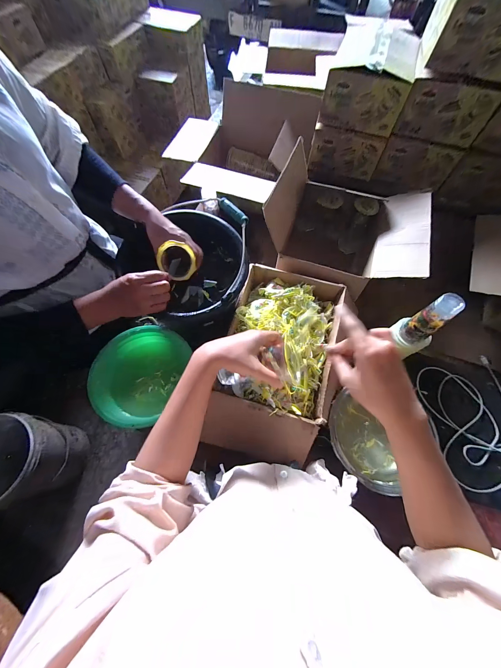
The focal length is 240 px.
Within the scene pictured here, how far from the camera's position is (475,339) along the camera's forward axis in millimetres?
765

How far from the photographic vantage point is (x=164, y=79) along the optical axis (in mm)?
1375

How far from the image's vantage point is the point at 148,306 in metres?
0.433

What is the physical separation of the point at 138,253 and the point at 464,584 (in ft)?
2.133

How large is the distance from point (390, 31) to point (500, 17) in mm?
329

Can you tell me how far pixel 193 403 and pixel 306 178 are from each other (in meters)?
0.758

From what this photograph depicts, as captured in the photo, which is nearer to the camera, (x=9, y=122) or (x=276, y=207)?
(x=9, y=122)

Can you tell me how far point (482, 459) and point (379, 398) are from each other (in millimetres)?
534

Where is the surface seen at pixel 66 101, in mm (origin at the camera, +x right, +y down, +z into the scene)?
(-901, -1139, 1190)

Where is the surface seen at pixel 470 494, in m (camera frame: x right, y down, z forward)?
(0.475, 0.346, 0.523)

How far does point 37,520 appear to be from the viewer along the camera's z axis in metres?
0.938

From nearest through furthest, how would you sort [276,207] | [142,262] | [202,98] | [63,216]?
[63,216] → [142,262] → [276,207] → [202,98]

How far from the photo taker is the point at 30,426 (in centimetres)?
86.6

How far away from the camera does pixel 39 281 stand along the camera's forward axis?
43.0 cm

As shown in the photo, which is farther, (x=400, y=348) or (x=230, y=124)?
(x=230, y=124)

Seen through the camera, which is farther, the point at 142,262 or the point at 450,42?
the point at 450,42

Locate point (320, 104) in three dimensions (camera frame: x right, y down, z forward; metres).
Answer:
(0.221, -0.727, 0.768)

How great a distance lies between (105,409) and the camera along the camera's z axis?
0.499 metres

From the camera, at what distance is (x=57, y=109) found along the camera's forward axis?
0.452 m

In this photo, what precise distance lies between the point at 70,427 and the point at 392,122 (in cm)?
165.7

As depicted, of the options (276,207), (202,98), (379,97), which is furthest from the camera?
(202,98)

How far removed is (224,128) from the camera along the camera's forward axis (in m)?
0.854

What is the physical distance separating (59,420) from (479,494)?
141.0cm
